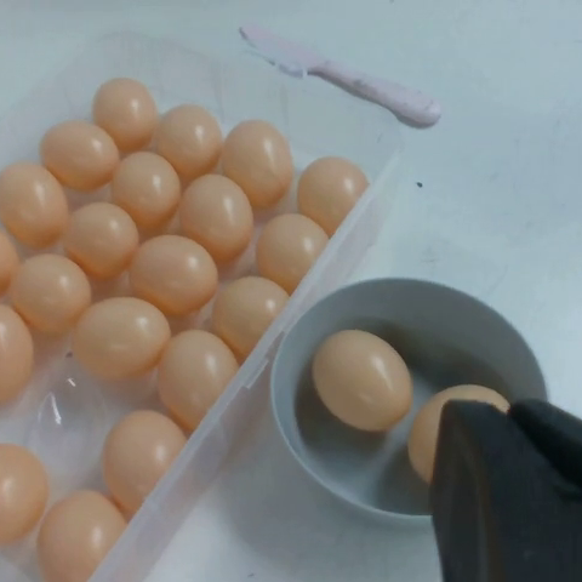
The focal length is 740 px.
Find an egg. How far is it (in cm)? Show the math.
Location: (3, 485)
Edge pixels: (0, 444), (0, 545)
Apparent size = 545 − 444 = 101 px
Real size ≈ 4.7 cm
Depth = focal length × real size / apparent size = 740 × 4.7 / 101 = 34.4 cm
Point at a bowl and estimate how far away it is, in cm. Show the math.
Location: (452, 340)
Edge pixels: (312, 476), (477, 300)
Apparent size = √((477 − 312)² + (476 − 300)²) = 241 px
Real size ≈ 11.7 cm
Depth = focal length × real size / apparent size = 740 × 11.7 / 241 = 35.9 cm
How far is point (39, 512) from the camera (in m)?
0.352
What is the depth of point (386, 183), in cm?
41.1
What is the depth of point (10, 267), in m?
0.430
